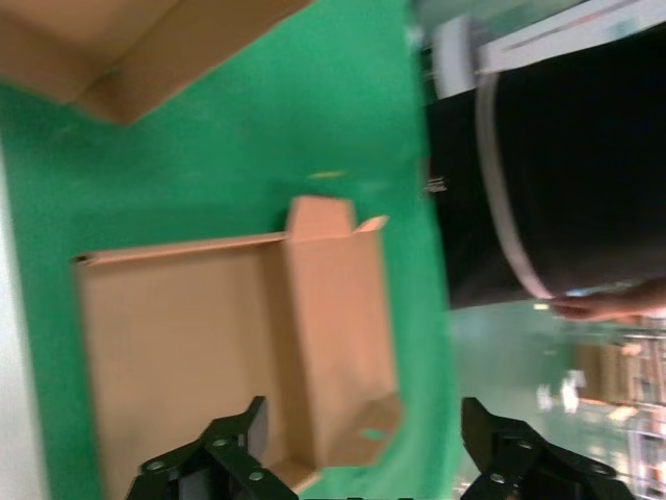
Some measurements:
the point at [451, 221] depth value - 85 centimetres.
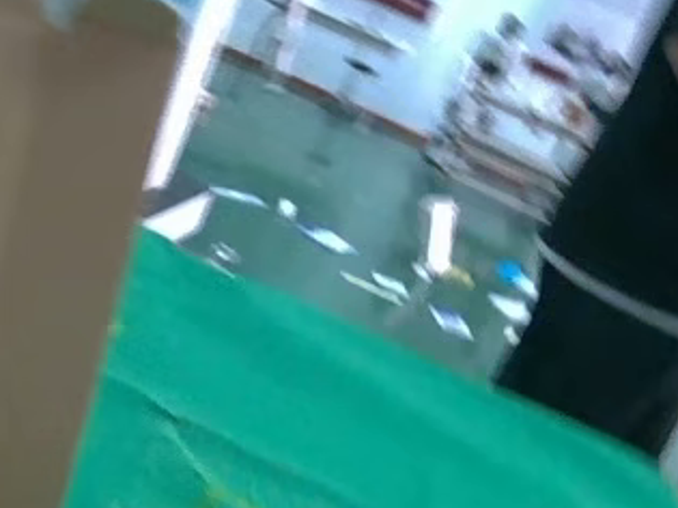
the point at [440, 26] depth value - 575 centimetres.
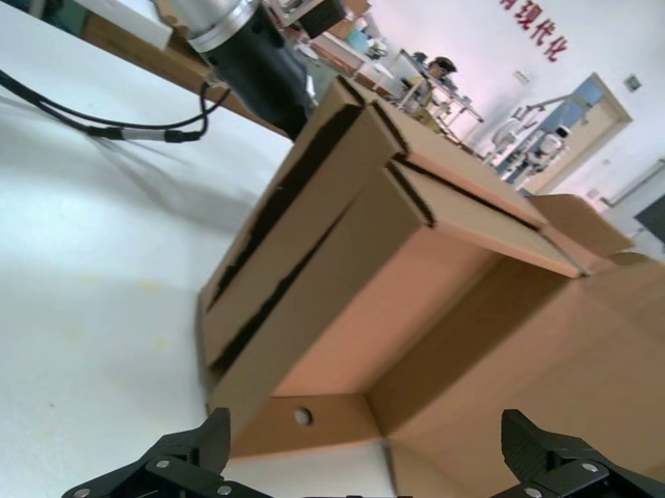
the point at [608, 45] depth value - 573 centimetres.
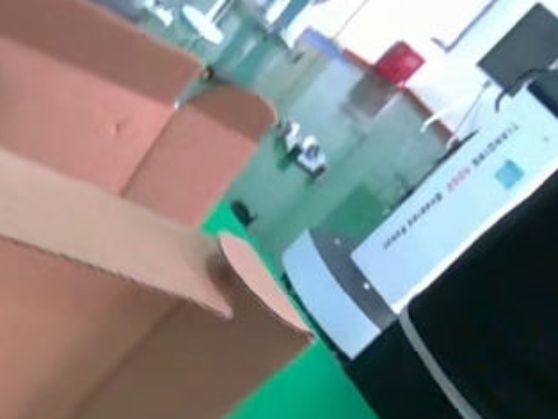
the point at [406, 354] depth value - 94 centimetres.
